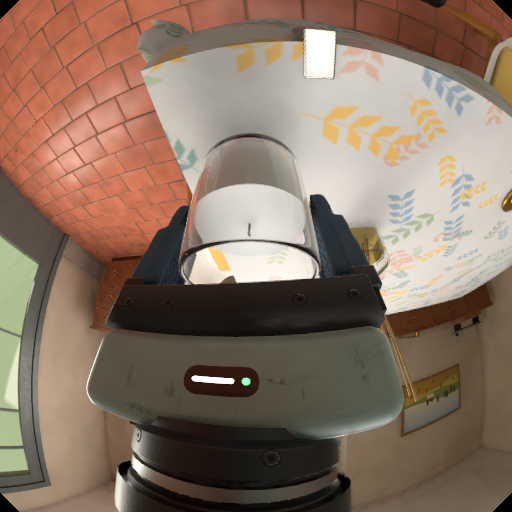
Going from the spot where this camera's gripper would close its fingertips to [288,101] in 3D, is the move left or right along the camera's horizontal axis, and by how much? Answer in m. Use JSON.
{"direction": "right", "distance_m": 0.029}

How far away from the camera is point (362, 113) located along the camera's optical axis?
0.13 meters

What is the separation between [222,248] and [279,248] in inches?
1.69

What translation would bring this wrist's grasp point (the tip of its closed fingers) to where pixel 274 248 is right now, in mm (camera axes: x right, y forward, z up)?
(18, 8, -24)

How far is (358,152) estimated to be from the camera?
0.558ft

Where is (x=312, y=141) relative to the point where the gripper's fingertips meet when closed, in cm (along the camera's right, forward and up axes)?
(5.4, 1.4, 7.3)

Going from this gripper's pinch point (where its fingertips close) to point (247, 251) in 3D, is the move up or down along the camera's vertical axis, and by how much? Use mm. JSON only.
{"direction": "down", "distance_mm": 26}

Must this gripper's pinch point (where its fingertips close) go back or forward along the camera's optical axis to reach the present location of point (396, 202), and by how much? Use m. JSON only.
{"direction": "forward", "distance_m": 0.078}

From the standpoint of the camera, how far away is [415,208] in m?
0.23

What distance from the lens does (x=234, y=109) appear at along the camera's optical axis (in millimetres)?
137

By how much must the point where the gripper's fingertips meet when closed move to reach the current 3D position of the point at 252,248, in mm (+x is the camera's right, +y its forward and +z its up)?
(1, 9, -24)

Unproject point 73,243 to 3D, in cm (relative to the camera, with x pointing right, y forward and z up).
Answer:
(-183.3, 154.8, 12.6)

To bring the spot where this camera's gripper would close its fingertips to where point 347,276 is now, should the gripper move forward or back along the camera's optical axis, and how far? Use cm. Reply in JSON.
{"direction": "back", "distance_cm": 8.4}

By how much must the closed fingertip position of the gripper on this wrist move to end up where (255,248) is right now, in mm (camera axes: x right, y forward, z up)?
(3, 9, -24)

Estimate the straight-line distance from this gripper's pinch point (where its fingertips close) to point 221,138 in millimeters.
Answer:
78

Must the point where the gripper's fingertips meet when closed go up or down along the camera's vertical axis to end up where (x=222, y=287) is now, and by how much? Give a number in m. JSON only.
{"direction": "down", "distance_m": 0.040}

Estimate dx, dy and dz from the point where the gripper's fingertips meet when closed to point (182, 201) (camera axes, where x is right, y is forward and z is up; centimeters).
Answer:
(-46.9, 111.3, 32.1)

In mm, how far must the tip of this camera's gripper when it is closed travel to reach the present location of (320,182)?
105
